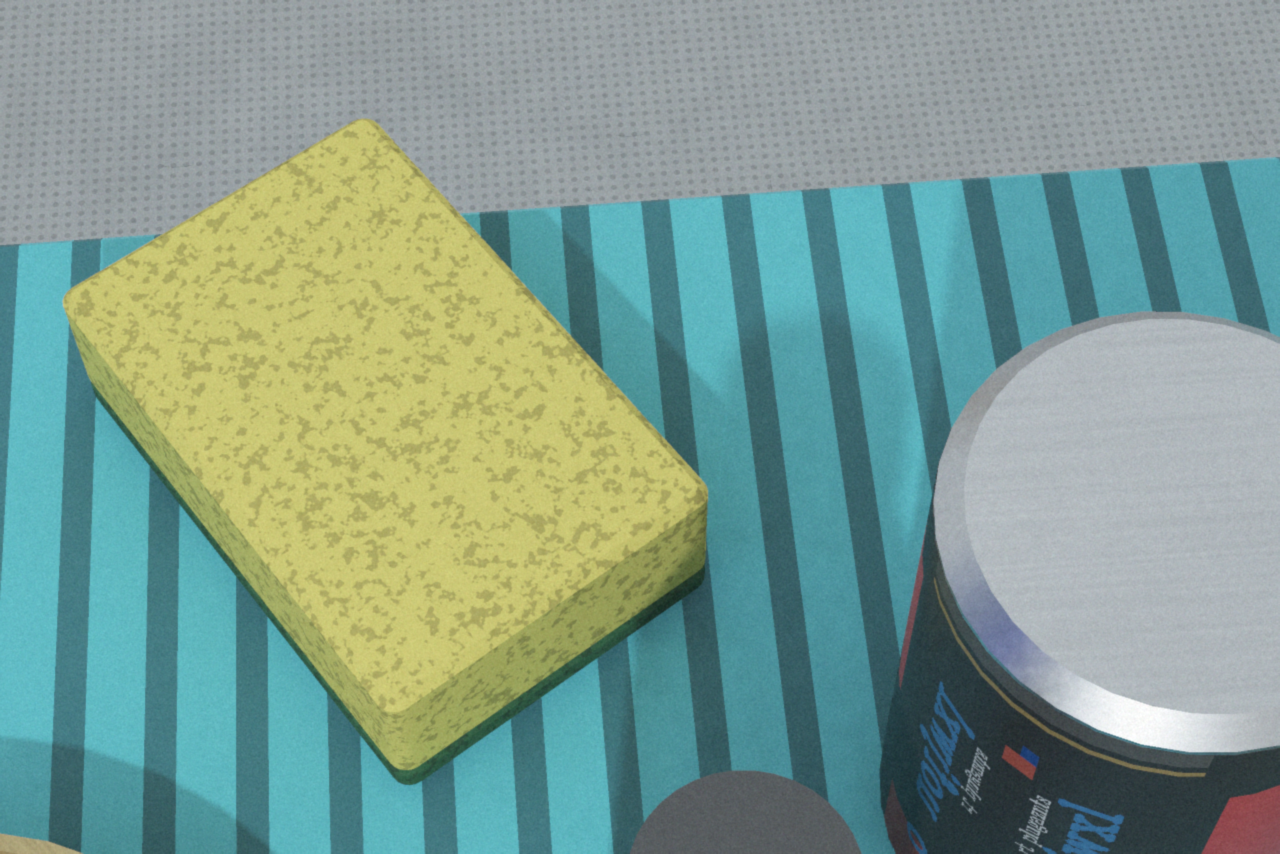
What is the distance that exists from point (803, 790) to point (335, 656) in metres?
0.144

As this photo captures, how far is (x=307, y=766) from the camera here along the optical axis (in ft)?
1.530

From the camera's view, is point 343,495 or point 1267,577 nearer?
point 1267,577

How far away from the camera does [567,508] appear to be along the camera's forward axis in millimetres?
454

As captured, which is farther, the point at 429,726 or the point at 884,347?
the point at 884,347

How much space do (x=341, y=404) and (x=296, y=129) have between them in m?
1.206

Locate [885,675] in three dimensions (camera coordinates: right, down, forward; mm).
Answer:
(46, 47, 476)

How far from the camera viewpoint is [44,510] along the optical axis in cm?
49.4

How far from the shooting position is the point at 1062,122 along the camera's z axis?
1645 millimetres

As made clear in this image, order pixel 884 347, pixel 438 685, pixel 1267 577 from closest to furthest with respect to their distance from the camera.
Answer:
1. pixel 1267 577
2. pixel 438 685
3. pixel 884 347

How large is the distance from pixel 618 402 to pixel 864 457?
0.060 metres

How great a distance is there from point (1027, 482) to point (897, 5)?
4.470 feet

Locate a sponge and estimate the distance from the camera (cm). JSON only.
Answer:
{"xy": [391, 445], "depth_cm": 46.1}

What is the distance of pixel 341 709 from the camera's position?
470mm

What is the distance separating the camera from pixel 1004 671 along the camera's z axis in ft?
1.183

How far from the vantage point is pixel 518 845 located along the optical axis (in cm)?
45.8

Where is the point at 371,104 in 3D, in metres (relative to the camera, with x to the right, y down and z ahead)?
(-0.176, -0.211, 1.654)

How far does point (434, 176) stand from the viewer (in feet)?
5.329
